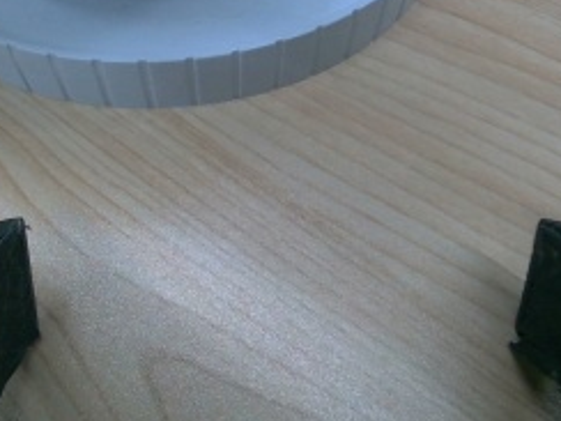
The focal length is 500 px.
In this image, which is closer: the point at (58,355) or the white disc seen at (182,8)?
The point at (58,355).

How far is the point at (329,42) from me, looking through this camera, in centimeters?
~11.8cm.

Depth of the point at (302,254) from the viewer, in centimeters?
~10.3cm.

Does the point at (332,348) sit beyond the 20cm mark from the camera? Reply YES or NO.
NO.

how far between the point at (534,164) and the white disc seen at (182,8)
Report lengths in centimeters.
~8.8cm.

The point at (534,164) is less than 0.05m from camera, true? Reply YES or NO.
NO.

